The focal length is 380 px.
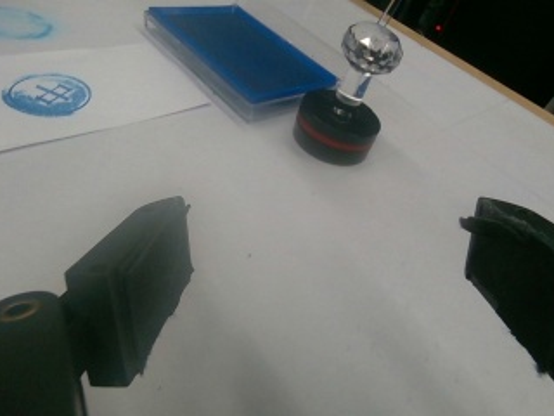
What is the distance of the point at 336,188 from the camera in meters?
0.216

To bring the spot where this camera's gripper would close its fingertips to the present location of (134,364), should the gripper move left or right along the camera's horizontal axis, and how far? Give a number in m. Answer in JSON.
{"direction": "left", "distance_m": 0.041}

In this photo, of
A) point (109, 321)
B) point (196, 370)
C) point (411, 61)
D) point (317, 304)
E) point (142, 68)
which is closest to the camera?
point (109, 321)

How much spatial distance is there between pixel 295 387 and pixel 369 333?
0.041 metres

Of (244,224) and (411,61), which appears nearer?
(244,224)

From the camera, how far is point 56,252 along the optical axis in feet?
0.494

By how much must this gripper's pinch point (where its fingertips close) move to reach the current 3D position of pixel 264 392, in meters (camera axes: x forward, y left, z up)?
(0.019, 0.020, -0.057)

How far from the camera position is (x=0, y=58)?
23.0 cm

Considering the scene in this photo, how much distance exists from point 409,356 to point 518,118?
316 mm

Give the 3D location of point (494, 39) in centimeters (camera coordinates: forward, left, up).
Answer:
(154.8, -93.1, 72.4)

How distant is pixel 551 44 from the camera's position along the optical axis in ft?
4.461

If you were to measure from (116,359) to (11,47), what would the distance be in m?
0.252

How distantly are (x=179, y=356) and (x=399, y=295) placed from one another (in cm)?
10.0

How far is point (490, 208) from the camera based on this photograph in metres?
0.086

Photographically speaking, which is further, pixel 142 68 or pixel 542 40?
pixel 542 40

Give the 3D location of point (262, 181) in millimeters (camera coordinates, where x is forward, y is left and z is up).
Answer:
(207, 8, 15)

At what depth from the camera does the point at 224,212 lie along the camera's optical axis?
0.604 ft

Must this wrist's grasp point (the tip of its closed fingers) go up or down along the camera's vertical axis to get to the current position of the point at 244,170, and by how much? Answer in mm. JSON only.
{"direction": "up", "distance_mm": 27}

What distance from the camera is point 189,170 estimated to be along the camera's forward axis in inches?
7.85

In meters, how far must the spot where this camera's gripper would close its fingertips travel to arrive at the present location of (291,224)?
0.077

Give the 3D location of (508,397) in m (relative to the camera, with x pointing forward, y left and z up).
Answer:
(0.149, -0.096, -0.079)

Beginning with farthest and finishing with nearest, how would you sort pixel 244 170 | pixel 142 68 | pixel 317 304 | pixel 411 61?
pixel 411 61 → pixel 142 68 → pixel 244 170 → pixel 317 304

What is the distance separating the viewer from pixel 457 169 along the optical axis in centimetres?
26.5

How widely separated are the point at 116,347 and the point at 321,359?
95mm

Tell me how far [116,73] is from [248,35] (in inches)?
4.36

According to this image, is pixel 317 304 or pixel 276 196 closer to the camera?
pixel 317 304

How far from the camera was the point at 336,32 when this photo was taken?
1.305 ft
